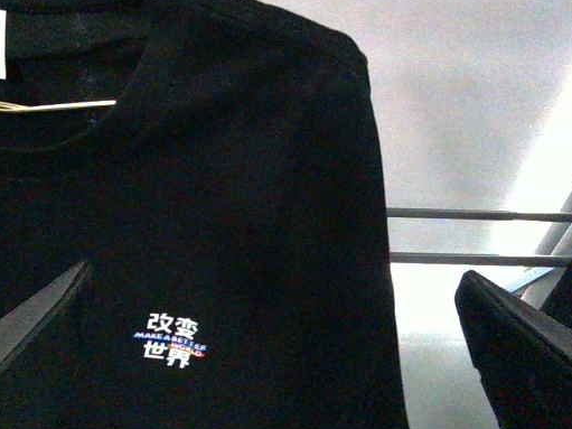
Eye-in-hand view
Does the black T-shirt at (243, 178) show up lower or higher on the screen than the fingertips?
higher
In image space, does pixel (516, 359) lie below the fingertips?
yes
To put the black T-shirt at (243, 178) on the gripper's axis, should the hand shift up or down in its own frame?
down
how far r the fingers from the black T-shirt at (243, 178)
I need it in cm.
around 15.6 cm
